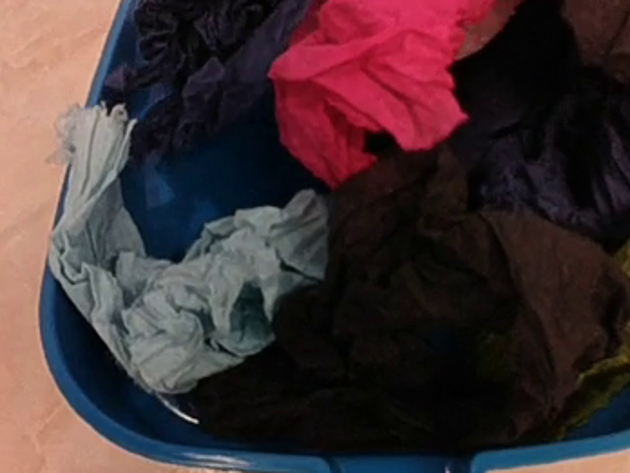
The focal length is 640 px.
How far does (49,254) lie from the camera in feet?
0.319

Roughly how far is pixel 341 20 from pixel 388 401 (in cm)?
5.3

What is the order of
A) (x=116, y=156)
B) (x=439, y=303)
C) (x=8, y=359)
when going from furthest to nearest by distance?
(x=8, y=359)
(x=116, y=156)
(x=439, y=303)

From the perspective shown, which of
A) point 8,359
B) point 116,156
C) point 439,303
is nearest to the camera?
point 439,303

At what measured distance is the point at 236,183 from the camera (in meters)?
0.127

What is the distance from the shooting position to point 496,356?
81mm

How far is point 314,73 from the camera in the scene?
8.5cm

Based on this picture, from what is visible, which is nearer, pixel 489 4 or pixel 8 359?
pixel 489 4

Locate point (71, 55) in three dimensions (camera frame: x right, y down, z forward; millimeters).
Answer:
(-109, -80, 264)

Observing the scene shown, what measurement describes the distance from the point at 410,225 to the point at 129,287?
48 millimetres

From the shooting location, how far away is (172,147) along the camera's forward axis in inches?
4.96

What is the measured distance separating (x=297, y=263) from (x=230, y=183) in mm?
43

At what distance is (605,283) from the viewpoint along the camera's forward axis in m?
0.075

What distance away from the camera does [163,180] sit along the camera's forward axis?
12.7 centimetres

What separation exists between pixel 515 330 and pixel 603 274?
1.4 centimetres

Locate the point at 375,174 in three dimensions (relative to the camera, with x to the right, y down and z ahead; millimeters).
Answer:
(8, -8, 83)

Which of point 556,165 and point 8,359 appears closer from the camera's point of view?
point 556,165

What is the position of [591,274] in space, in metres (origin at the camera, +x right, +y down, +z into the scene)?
(0.034, 0.005, 0.075)

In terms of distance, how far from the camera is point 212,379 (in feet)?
0.311

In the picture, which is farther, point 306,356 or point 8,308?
point 8,308

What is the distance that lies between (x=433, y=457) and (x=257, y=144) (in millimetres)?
68

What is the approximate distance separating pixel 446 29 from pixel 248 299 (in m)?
0.047

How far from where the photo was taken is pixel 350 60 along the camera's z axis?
83 mm
